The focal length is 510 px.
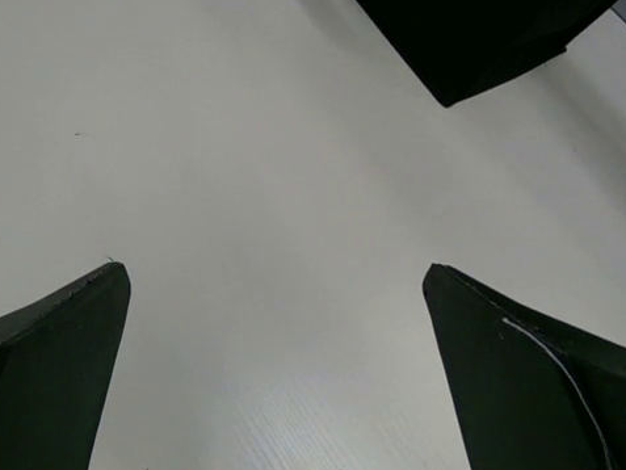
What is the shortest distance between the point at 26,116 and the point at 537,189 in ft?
1.636

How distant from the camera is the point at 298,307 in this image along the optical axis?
0.424 meters

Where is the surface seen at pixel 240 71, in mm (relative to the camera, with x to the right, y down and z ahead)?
(-73, -165, 506)

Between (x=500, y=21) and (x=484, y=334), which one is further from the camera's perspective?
(x=500, y=21)

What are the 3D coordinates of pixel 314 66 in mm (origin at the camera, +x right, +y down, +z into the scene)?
(1, -178, 532)

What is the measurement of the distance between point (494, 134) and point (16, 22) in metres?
0.497

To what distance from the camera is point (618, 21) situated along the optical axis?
693mm

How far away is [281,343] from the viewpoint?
41.0cm

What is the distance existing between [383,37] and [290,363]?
378 millimetres

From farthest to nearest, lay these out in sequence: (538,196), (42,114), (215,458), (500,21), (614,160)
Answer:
(614,160) > (538,196) > (500,21) > (42,114) > (215,458)

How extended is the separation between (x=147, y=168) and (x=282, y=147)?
0.414 ft

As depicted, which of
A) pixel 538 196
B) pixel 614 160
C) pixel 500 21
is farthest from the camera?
pixel 614 160

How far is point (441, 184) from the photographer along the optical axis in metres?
0.510

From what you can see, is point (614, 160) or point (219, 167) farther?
point (614, 160)

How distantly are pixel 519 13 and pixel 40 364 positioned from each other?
1.628ft

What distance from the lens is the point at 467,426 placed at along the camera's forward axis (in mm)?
122

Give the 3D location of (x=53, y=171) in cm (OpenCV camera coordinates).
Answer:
(-22.0, -5.4, 41.8)

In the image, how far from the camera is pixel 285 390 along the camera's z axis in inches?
15.60

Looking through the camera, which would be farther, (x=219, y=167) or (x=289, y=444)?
(x=219, y=167)

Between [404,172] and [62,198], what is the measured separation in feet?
1.028

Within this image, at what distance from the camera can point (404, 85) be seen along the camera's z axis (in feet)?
1.809

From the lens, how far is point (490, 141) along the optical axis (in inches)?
21.62

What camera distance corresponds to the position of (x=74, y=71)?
46.0 cm
